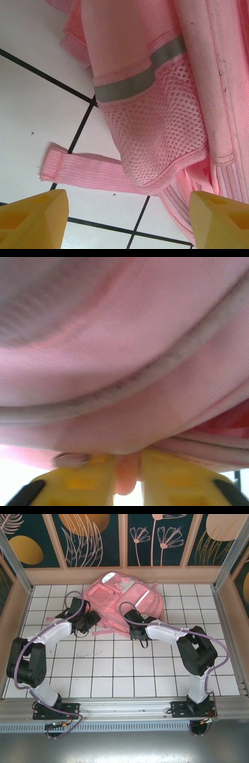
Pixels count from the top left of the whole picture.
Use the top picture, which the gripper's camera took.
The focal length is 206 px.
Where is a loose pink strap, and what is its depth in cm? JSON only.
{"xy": [90, 171], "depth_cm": 18.4}
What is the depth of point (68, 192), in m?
0.176
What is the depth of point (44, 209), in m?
0.072
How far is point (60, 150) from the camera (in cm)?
16.9
